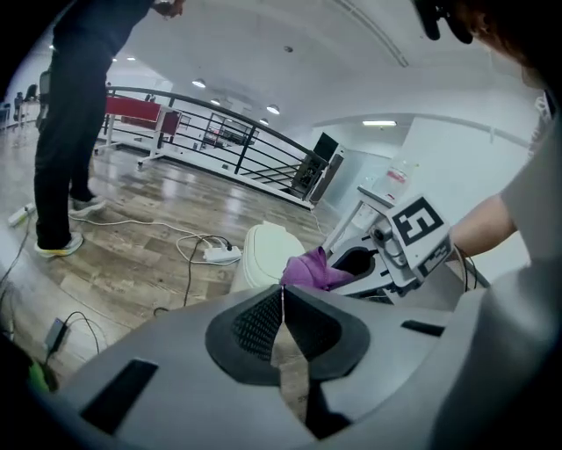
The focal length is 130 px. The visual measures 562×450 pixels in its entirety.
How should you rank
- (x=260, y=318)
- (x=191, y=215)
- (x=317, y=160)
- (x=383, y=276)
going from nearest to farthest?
1. (x=260, y=318)
2. (x=383, y=276)
3. (x=191, y=215)
4. (x=317, y=160)

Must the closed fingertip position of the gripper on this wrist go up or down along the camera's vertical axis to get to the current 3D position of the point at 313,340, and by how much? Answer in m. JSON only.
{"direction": "down", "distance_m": 0.026}

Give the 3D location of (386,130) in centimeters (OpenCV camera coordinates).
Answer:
(285.8, -243.0, 261.5)

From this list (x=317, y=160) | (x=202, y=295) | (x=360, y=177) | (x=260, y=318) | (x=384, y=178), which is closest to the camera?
(x=260, y=318)

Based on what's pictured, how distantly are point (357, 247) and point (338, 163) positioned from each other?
2667mm

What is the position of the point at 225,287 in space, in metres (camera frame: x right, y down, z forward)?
(-0.281, 0.341, 0.603)

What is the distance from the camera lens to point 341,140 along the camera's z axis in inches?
170.71

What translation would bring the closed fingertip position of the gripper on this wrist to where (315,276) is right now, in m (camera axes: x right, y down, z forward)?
(0.039, 0.023, 0.061)

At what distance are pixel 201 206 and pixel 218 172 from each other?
1.09 meters

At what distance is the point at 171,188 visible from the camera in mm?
1073

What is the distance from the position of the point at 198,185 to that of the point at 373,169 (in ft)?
14.67

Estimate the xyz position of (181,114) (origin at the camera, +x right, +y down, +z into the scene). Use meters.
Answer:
(-1.381, -1.470, 1.292)

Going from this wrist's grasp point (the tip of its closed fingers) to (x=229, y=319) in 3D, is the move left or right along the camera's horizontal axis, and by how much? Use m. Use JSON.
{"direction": "left", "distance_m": 0.034}

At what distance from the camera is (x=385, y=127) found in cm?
261.0

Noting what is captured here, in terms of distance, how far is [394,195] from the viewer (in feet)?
3.51

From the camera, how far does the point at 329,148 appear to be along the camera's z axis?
14.823ft

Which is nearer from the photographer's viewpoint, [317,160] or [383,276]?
[383,276]

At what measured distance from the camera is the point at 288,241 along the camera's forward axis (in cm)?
47.0

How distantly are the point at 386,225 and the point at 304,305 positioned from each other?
163 mm

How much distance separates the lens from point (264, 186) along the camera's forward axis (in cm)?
234.5

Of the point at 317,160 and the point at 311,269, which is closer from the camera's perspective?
the point at 311,269

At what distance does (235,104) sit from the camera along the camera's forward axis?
3.94 m

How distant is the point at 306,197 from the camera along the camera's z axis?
8.818 ft

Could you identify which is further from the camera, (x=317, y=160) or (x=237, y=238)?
(x=317, y=160)

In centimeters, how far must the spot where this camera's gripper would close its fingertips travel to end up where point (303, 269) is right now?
7.1

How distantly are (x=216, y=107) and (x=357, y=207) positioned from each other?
2.23 meters

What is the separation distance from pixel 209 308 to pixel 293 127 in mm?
5894
